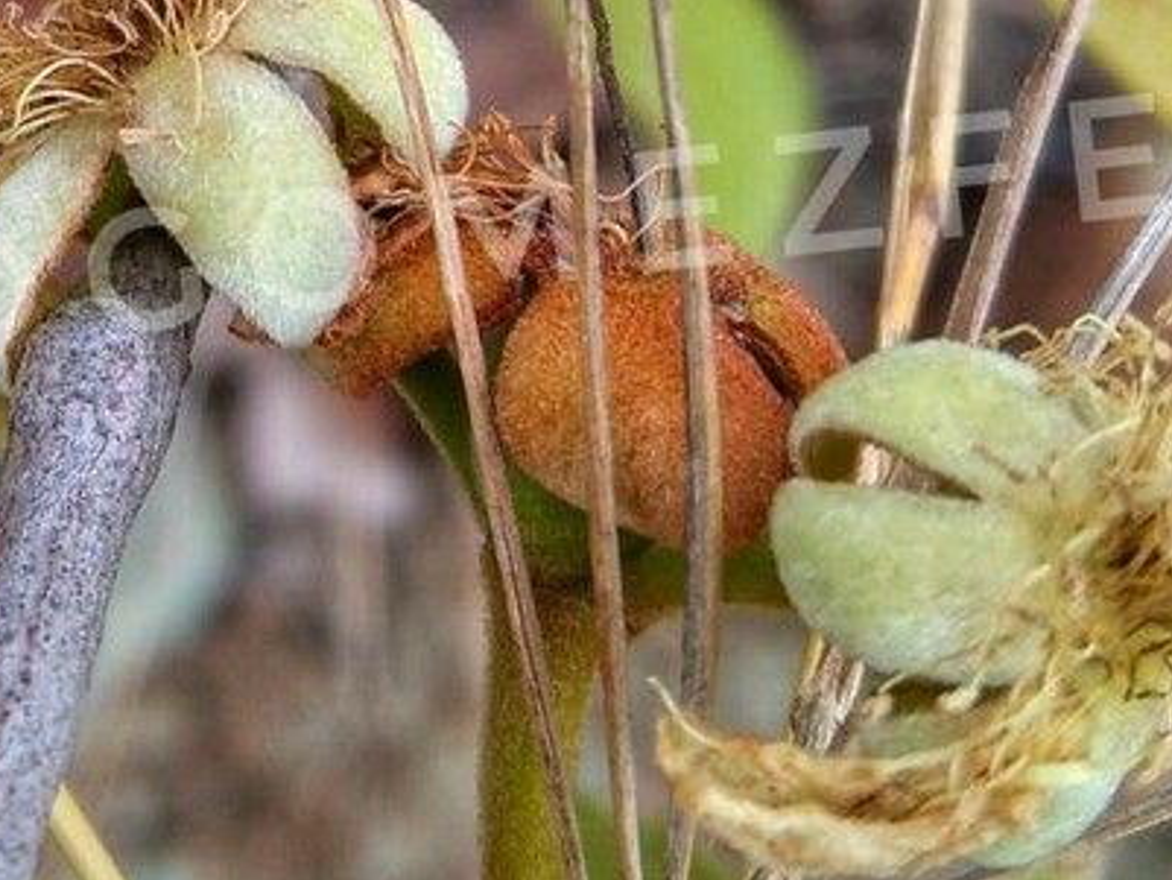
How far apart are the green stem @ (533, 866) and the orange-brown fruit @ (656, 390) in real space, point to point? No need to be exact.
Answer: about 0.02m
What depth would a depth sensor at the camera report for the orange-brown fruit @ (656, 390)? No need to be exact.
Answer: about 0.13m
